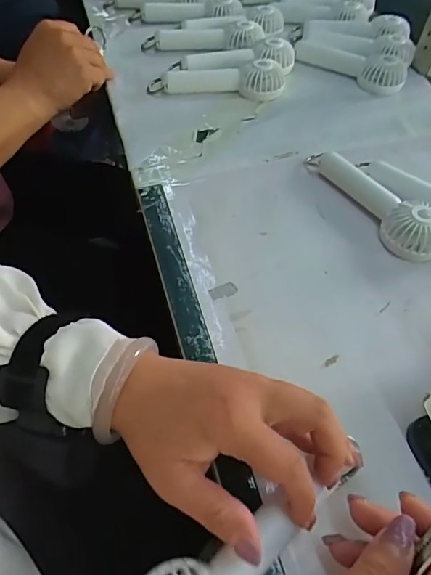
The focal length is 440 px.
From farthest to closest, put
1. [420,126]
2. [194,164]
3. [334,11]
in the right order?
[334,11] > [420,126] > [194,164]

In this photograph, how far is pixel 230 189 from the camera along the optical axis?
444 millimetres

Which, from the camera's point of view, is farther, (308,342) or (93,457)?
(308,342)

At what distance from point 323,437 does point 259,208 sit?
9.66 inches

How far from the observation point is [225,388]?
25.1 cm

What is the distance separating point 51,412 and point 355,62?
21.88 inches

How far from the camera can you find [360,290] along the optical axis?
38.2 centimetres

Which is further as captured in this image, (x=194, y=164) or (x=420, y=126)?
(x=420, y=126)

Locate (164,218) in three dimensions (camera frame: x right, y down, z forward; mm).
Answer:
(-49, -65, 423)

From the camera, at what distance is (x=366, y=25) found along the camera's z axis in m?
0.624

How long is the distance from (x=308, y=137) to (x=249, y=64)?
121 mm

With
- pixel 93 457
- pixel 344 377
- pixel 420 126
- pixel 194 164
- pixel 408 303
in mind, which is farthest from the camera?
pixel 420 126

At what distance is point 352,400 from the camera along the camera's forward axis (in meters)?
0.322

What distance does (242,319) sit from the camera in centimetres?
35.7

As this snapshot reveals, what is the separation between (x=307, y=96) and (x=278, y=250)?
0.272 m

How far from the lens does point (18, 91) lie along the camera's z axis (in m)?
0.465

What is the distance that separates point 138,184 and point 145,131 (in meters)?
0.086

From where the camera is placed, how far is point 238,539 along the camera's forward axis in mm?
218

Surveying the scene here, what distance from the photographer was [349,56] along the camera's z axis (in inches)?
23.01

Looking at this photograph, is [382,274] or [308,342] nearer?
[308,342]

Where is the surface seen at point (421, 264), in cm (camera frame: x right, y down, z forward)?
(18.5, -2.0, 39.7)

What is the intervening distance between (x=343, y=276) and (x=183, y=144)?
9.05 inches

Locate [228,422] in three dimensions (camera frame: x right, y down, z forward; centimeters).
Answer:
(0.7, 7.2, 23.7)
